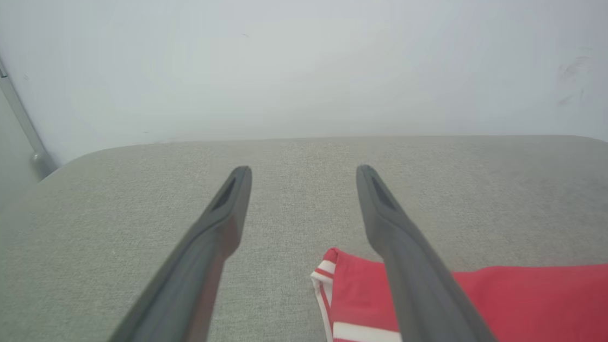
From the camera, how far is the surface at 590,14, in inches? 22.0 in, roughly.
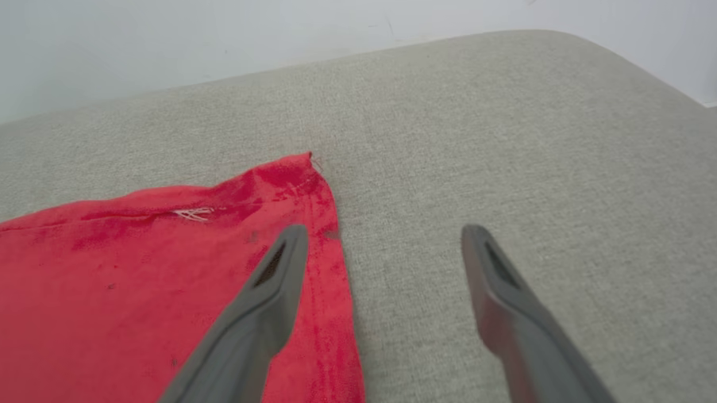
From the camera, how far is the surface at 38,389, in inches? 6.2 in, roughly.
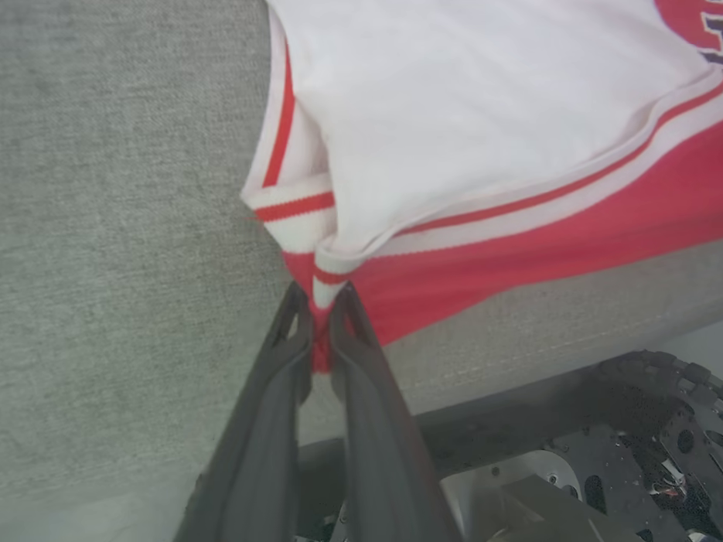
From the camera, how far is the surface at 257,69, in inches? 4.8 in, roughly.
